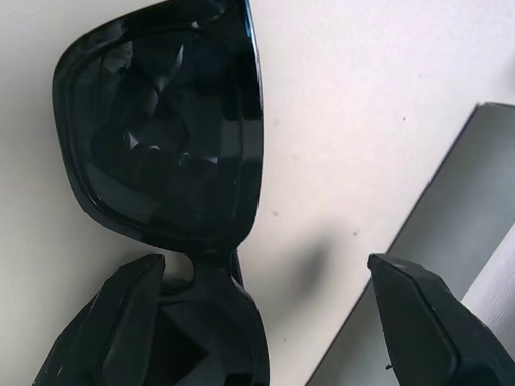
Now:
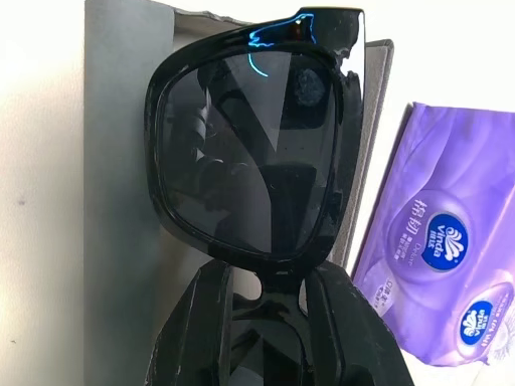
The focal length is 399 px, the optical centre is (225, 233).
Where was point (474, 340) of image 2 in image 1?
out of view
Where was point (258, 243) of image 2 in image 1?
moved
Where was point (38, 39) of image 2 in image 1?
[436, 123]
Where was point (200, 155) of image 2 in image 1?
moved
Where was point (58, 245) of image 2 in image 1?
[354, 275]
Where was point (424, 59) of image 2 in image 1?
out of view
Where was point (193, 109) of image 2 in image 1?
moved
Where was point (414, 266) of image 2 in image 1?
out of view
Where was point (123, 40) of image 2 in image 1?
out of view
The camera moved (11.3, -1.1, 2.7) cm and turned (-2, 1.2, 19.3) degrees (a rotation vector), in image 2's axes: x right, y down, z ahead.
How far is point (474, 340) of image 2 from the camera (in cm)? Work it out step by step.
Match in image 1: out of view, so can't triangulate
Depth by eye ~ 18.5 cm
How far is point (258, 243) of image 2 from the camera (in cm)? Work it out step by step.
Match in image 1: it moved, so can't triangulate
Depth by eye ~ 10.8 cm
